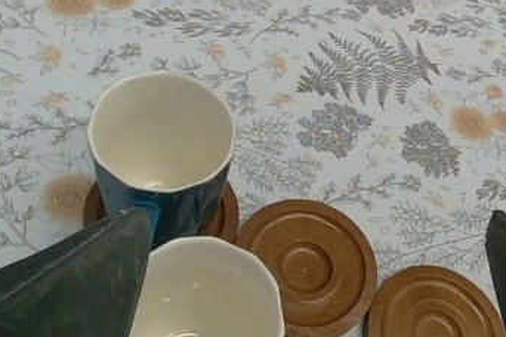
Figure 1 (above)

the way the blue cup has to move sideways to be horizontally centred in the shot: right.
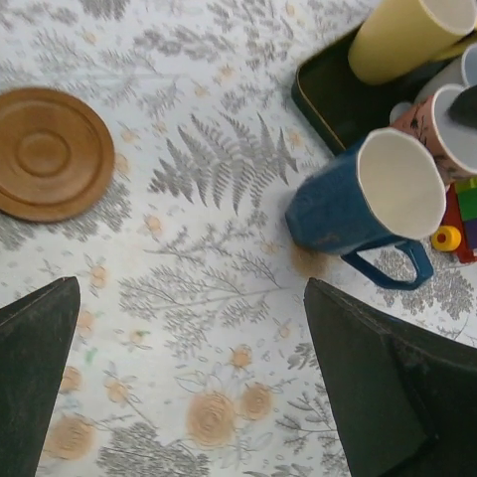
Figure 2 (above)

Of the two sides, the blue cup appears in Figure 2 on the right.
